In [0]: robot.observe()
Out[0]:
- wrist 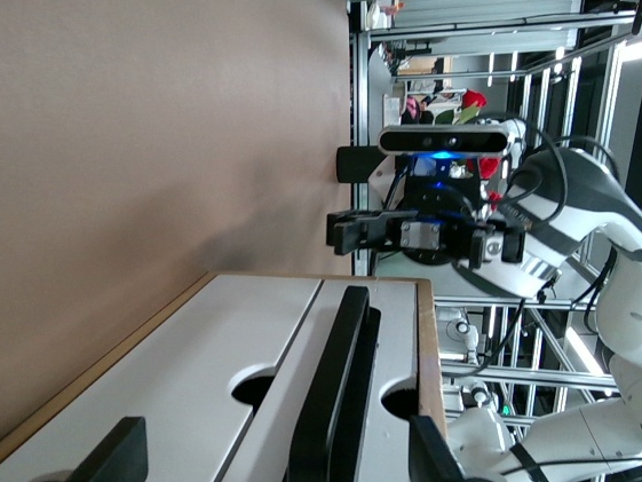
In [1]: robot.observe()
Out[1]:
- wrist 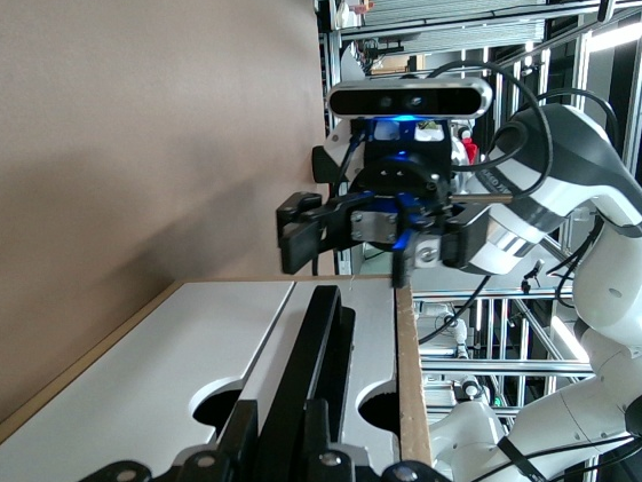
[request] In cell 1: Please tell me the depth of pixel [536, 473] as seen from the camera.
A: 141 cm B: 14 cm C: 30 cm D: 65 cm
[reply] D
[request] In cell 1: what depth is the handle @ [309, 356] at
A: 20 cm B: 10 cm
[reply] A
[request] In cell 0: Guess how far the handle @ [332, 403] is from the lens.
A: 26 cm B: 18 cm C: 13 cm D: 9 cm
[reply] B
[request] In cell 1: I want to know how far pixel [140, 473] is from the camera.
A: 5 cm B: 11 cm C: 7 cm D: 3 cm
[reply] B
